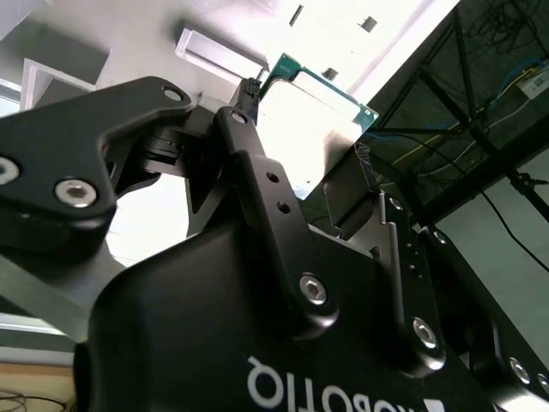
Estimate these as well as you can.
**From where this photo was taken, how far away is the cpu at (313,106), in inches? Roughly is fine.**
6 inches, roughly.

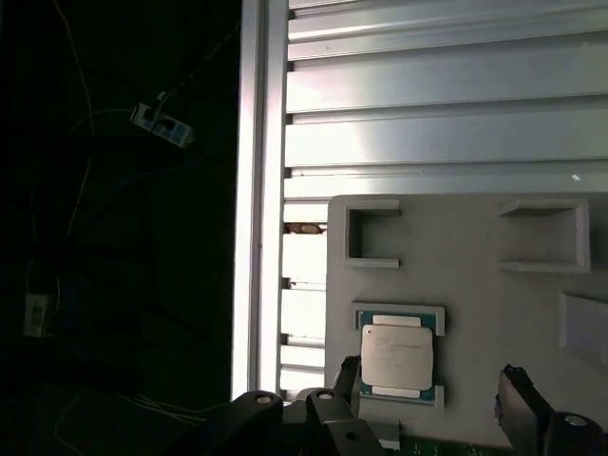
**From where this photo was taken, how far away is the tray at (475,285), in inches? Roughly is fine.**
9 inches, roughly.

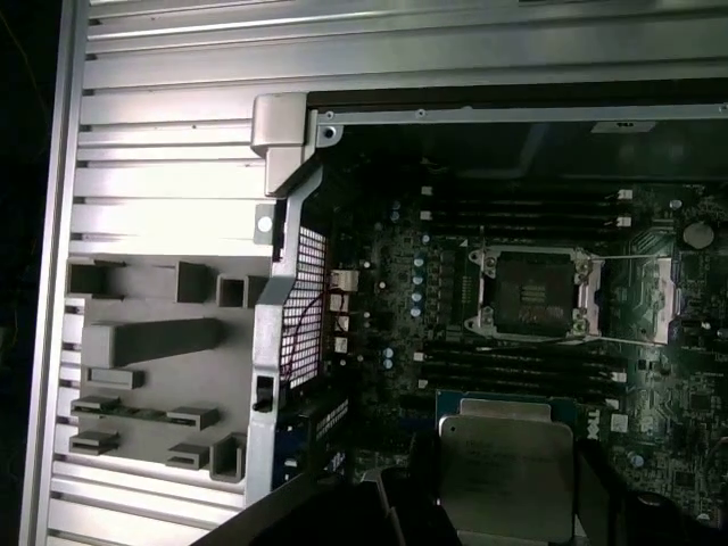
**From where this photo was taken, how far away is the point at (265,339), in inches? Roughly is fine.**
10 inches, roughly.

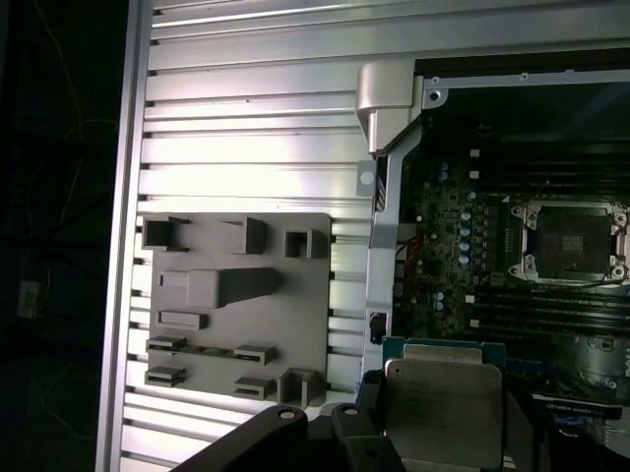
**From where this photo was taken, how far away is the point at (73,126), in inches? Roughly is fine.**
62 inches, roughly.

